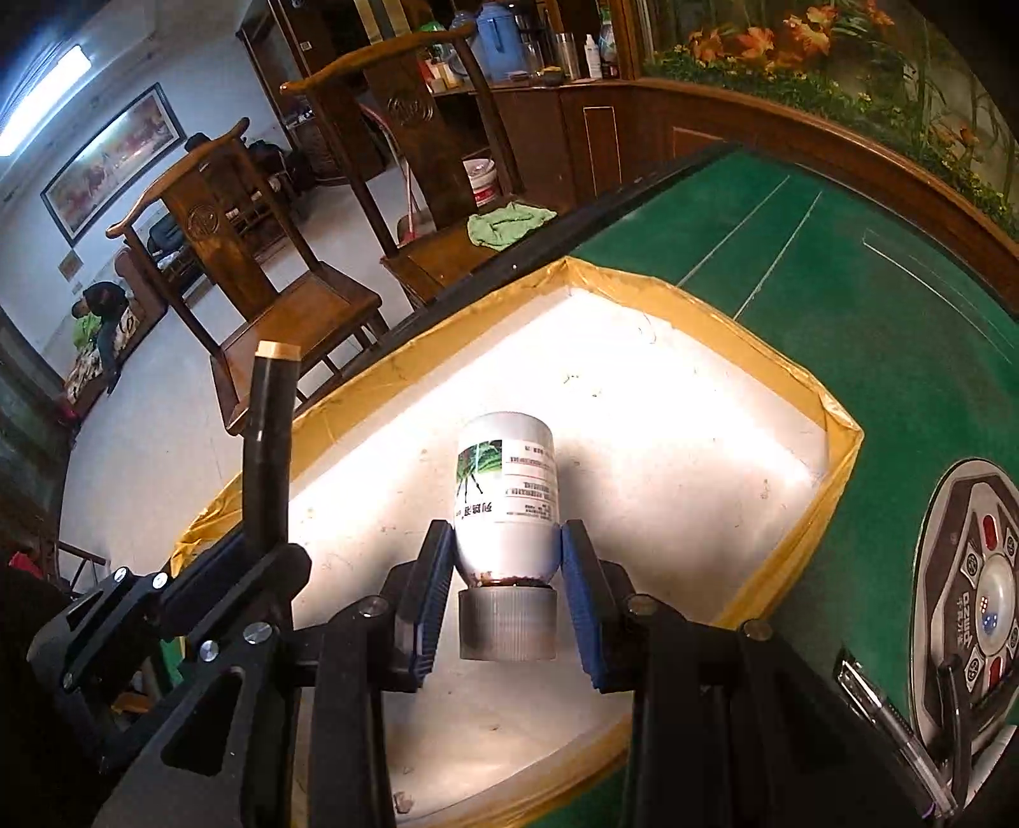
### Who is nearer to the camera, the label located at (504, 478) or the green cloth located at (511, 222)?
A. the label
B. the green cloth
A

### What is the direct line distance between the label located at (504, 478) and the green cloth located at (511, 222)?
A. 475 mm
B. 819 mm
B

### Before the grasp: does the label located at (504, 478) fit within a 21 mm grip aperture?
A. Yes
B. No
B

